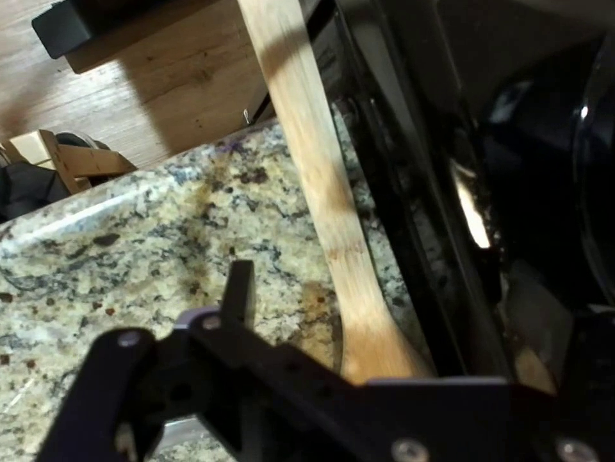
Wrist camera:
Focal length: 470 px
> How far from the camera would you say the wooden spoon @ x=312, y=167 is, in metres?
About 0.207 metres from the camera.
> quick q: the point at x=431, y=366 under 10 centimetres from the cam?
No.
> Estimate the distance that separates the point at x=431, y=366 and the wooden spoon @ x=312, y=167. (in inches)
Looks like 4.5 inches.
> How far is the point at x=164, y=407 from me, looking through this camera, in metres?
It's about 0.111 metres away.
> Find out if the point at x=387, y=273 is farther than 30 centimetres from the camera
No.
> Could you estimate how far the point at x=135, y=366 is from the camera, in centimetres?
About 9.7 centimetres from the camera.
